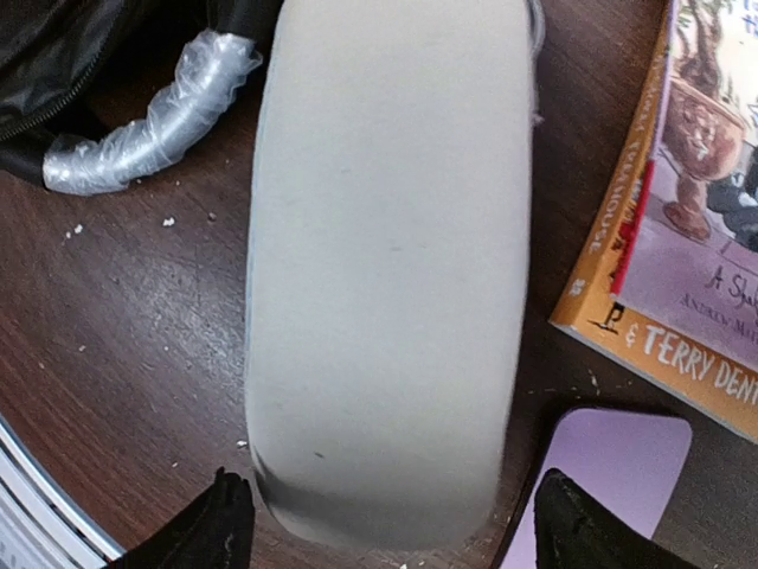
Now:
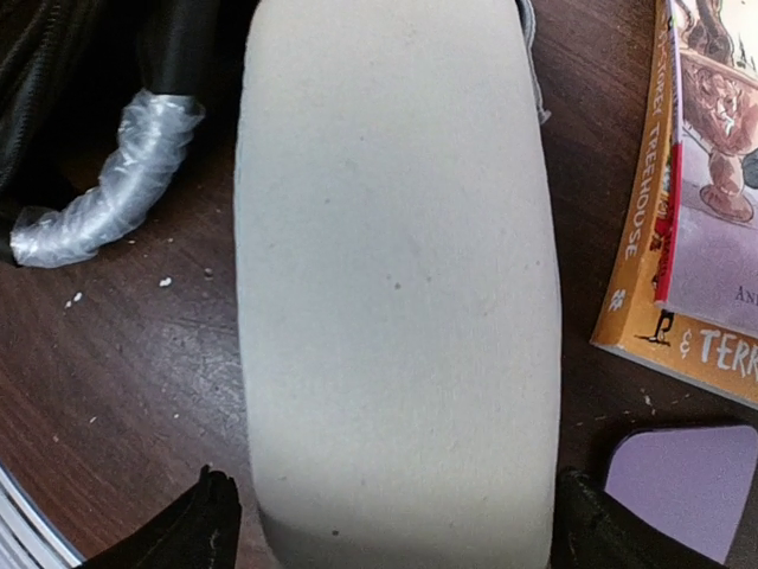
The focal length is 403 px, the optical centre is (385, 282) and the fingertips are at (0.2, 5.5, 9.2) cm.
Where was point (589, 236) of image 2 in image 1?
[560, 228]
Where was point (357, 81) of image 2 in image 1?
[379, 72]
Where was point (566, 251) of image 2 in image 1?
[538, 239]
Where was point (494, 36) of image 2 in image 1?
[505, 47]
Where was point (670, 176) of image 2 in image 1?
[640, 188]
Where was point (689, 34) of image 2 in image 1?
[683, 65]
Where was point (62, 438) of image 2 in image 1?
[48, 365]
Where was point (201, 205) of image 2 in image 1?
[212, 154]
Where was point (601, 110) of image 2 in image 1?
[589, 118]
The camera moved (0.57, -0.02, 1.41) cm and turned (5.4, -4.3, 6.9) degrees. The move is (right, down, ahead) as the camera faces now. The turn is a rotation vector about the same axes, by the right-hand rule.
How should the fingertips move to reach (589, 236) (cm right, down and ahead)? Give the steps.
Match in image 1: (560, 228)
Lens distortion: too large to triangulate
Depth ≈ 11.4 cm
Right of the camera ≈ 6.4 cm
Down from the camera ≈ -1.4 cm
Offset = (right, down, depth) − fingertips = (6.4, -1.4, 11.4) − (0.2, 5.5, 9.2) = (6.2, -6.9, 2.2) cm
Is that point where the fingertips would close? no
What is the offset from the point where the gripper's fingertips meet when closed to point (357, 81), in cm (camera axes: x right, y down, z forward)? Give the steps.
Match in image 1: (379, 72)
Lens distortion: too large to triangulate
Depth ≈ 7.3 cm
Right of the camera ≈ -0.6 cm
Down from the camera ≈ -4.0 cm
Offset = (right, down, depth) − fingertips = (-0.6, -4.0, 7.3) − (0.2, 5.5, 9.2) = (-0.8, -9.5, -1.9) cm
Is that point where the fingertips would close? no
